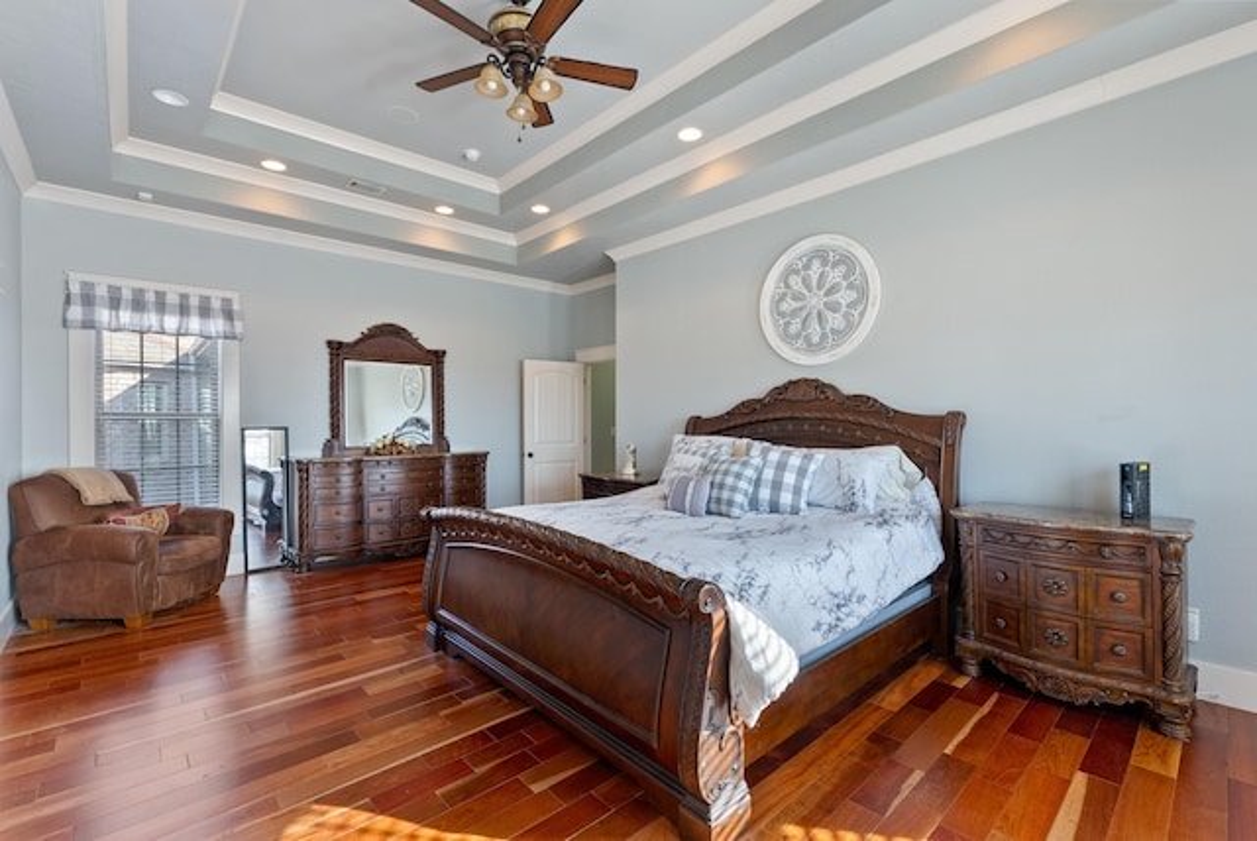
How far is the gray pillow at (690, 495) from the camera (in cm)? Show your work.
Opposite edges: (665, 495), (709, 495)
Physical size ≈ 25.0 cm
Size in the image = 709 - 665 = 44 px
Focal length ≈ 580 px
Depth = focal length * physical size / size in the image = 580 * 25.0 / 44 = 329.5 cm
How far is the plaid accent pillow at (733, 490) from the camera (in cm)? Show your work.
Opposite edges: (733, 457), (733, 517)
Physical size ≈ 33.4 cm
Size in the image = 517 - 457 = 60 px
Depth = focal length * physical size / size in the image = 580 * 33.4 / 60 = 322.9 cm
